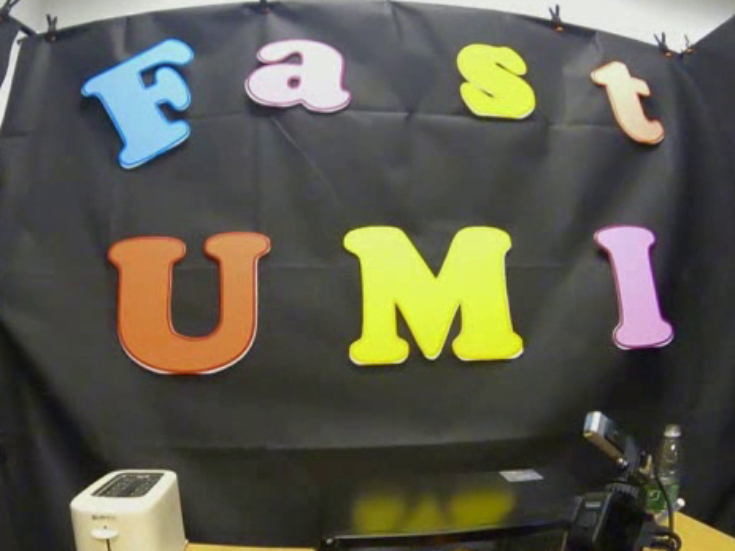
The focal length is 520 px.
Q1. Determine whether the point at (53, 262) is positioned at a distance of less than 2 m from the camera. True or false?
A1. true

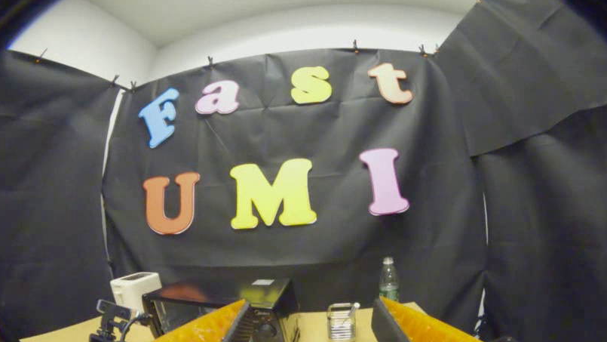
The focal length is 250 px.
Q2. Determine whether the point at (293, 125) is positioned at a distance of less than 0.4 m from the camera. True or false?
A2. false

